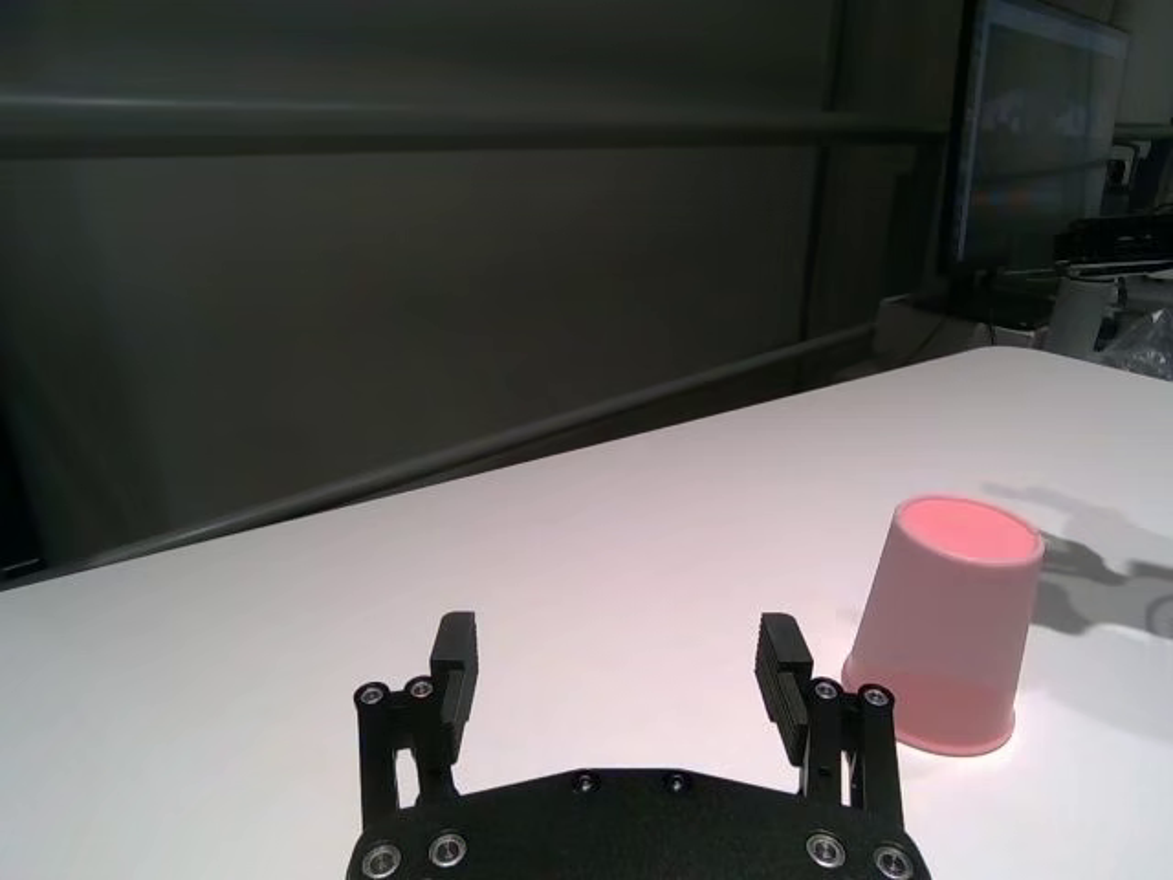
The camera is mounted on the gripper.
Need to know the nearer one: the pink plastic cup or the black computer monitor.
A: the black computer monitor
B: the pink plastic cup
B
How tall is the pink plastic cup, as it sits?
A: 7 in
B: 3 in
B
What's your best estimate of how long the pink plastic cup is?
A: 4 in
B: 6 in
A
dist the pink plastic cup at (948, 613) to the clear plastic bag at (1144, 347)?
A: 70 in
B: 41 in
B
